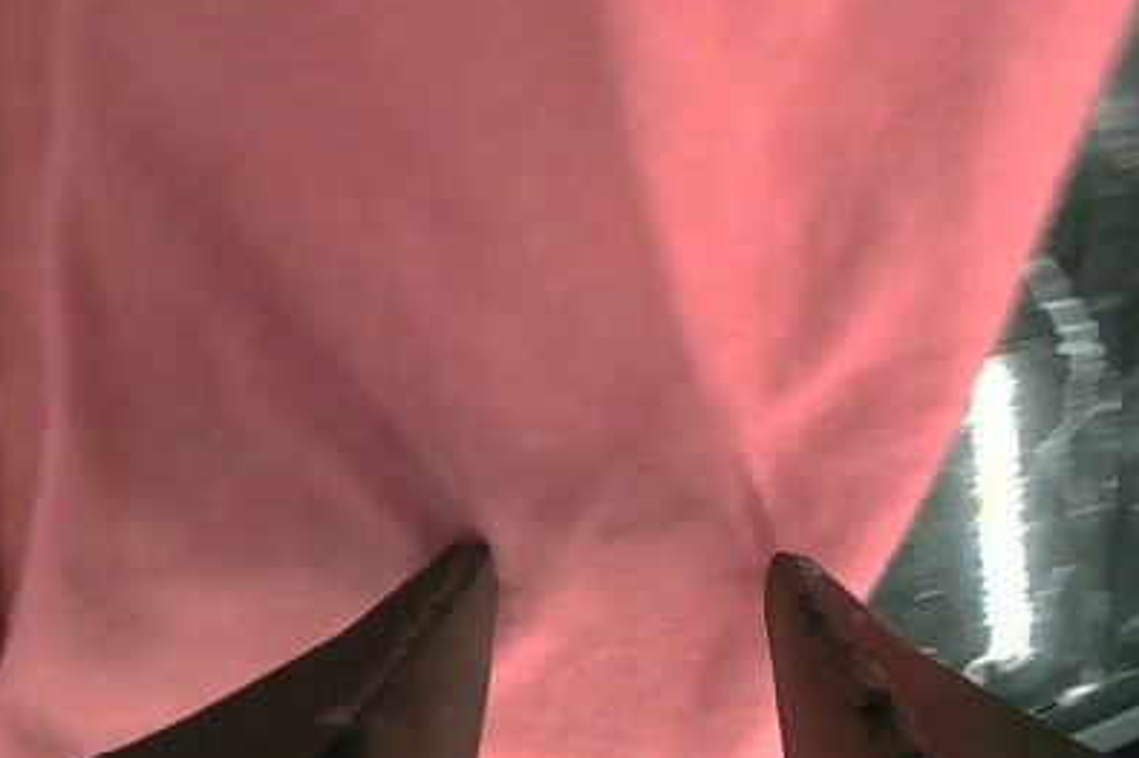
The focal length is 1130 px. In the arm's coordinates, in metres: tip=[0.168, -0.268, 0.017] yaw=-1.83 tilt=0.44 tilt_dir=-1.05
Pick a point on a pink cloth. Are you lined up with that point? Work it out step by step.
Pink cloth: at (286, 162)
Spot straight below the gripper: (615, 561)
Gap right in the image ~ -0.034 m
Gap up in the image ~ 0.058 m
Image right, in the arm's axes = (cos(yaw), sin(yaw)) = (cos(-1.83), sin(-1.83)) = (-0.256, -0.967)
Image up, in the arm's axes = (-sin(yaw), cos(yaw)) = (0.967, -0.256)
Move = gap right * image right + gap up * image up = -0.034 * (-0.256, -0.967) + 0.058 * (0.967, -0.256) = (0.065, 0.018) m
Goal = tip + move = (0.168, -0.268) + (0.065, 0.018) = (0.233, -0.250) m
Distance to move = sqrt(0.065**2 + 0.018**2) = 0.067 m
Lined up (within 0.02 m)? 0.067 >= 0.02, so no
